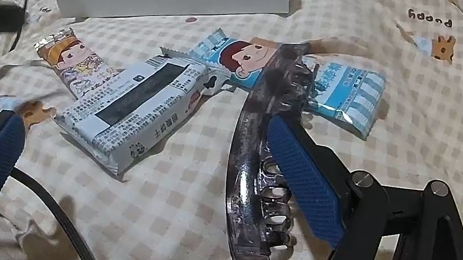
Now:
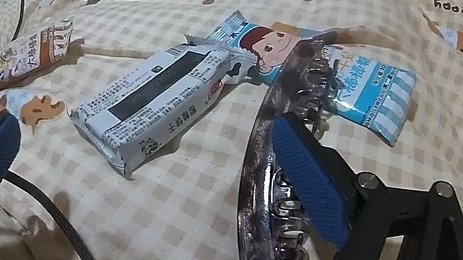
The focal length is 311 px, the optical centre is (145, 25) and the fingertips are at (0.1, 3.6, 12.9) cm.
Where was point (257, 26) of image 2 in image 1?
[237, 40]
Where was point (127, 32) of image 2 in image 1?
[116, 49]
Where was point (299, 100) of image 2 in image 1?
[282, 97]
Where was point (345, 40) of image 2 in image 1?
[318, 50]
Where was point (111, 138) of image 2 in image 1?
[102, 141]
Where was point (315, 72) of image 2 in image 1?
[298, 73]
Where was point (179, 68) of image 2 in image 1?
[161, 78]
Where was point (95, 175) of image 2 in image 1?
[87, 175]
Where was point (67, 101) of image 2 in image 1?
[59, 107]
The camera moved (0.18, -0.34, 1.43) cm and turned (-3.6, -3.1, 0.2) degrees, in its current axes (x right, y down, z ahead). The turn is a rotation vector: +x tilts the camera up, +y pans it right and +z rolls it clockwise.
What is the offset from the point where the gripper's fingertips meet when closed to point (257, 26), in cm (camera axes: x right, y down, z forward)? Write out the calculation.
In image 1: (237, 40)
Lens distortion: small
Without the rotation = (237, 40) rotated by (3.6, 3.1, -0.2) degrees = (256, 20)
Shift in y = 20 - 26 = -6 px, too small to triangulate
Depth ≈ 19.1 cm
Right of the camera ≈ 7.2 cm
Down from the camera ≈ 0.0 cm
From the fingertips = (right, down, depth) - fingertips = (7.2, 0.0, 19.1) - (0.1, 3.6, 12.9) = (7.1, -3.6, 6.2) cm
Is that point where the fingertips would close? no
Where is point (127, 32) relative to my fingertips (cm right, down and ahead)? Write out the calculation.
In image 1: (116, 49)
Lens distortion: small
Without the rotation = (116, 49) rotated by (3.6, 3.1, -0.2) degrees = (133, 29)
Shift in x = 133 - 127 = 6 px, too small to triangulate
Depth ≈ 24.4 cm
Right of the camera = (x - centre x) × depth / focal length = (127 - 145) × 24.4 / 311 = -1.4 cm
Down from the camera = (y - centre y) × depth / focal length = (32 - 25) × 24.4 / 311 = 0.5 cm
From the fingertips = (right, down, depth) - fingertips = (-1.4, 0.5, 24.4) - (0.1, 3.6, 12.9) = (-1.5, -3.1, 11.5) cm
Is that point where the fingertips would close? no
